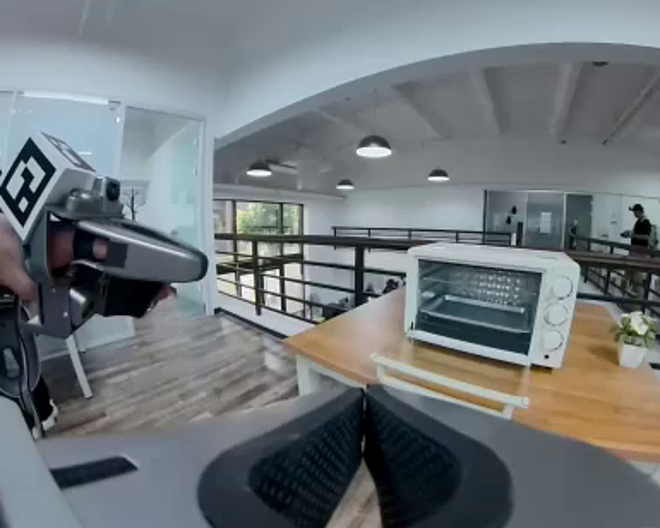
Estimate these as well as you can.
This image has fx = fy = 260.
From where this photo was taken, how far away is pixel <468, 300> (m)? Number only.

0.8

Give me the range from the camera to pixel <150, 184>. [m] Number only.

3.9

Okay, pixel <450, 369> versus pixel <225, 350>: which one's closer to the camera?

pixel <450, 369>

